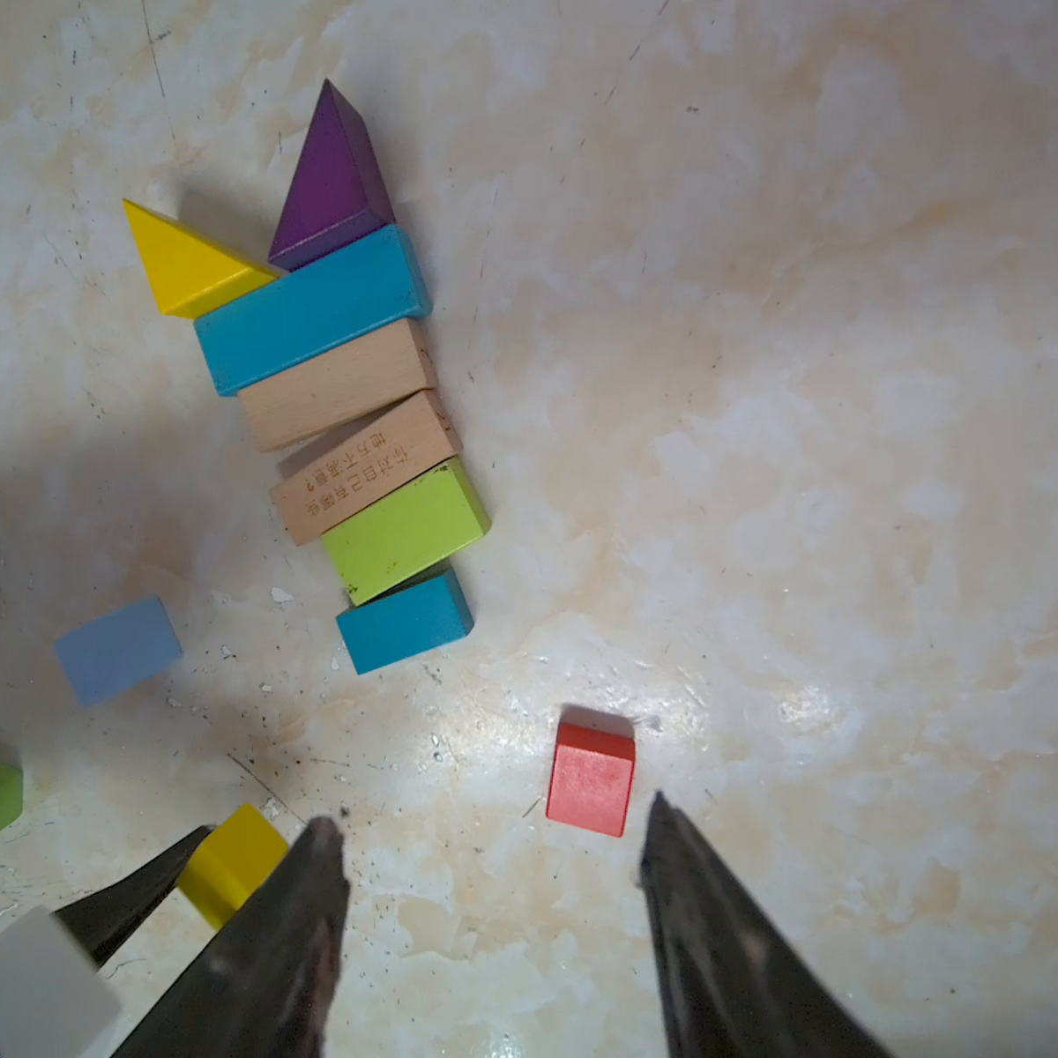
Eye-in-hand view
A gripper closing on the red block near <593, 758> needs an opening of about 0.030 metres.
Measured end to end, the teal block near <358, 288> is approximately 0.093 metres.
